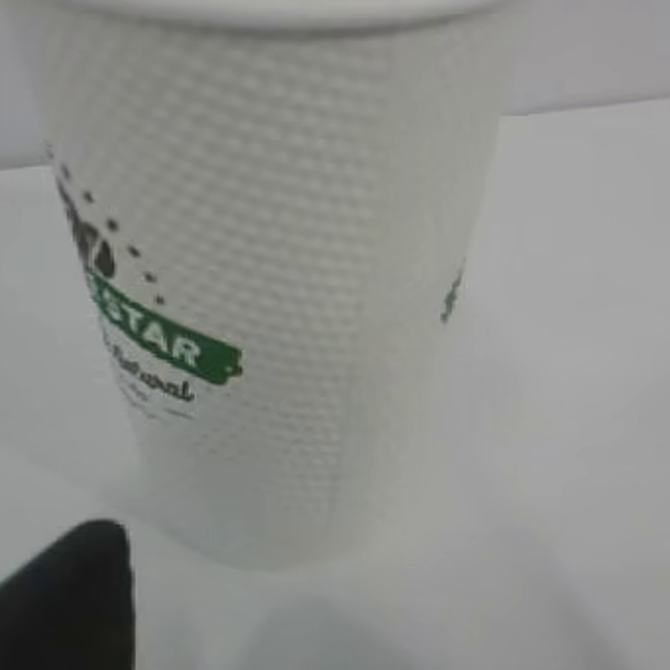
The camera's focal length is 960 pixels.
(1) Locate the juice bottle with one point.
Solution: Not found.
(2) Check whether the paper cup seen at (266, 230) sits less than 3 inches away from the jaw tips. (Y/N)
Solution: Y.
